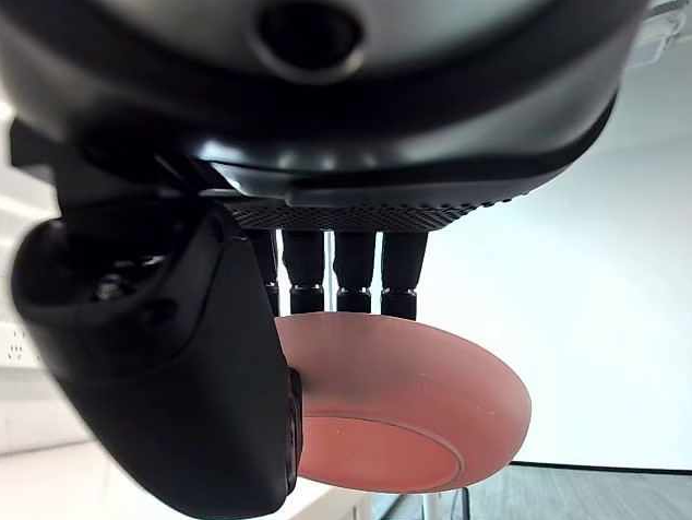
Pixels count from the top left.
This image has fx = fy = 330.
In this image, the depth of the surface at (445, 424) is roughly 10.5 cm.
From the lens, the surface at (261, 291) is about 6.6 cm away.
The distance between the camera and the surface at (438, 487) comes out to 14.4 cm.
The surface at (83, 54) lies at a distance from the surface at (422, 410) of about 11.0 cm.
The offset in depth of the surface at (381, 467) relative to the surface at (83, 54) is 10.4 cm.
The camera depth at the surface at (503, 447) is 10.8 cm.
The straight-line distance between the surface at (503, 447) and the surface at (261, 291) is 9.9 cm.
The range from the camera to the surface at (422, 410) is 10.2 cm.
